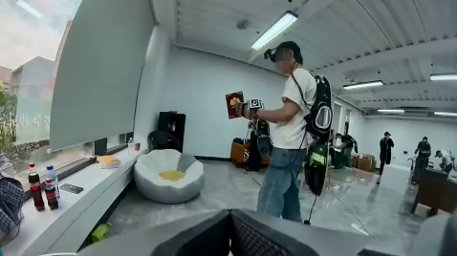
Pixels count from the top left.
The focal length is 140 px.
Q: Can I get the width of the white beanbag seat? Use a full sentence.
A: The white beanbag seat is roughly 0.75 meters across.
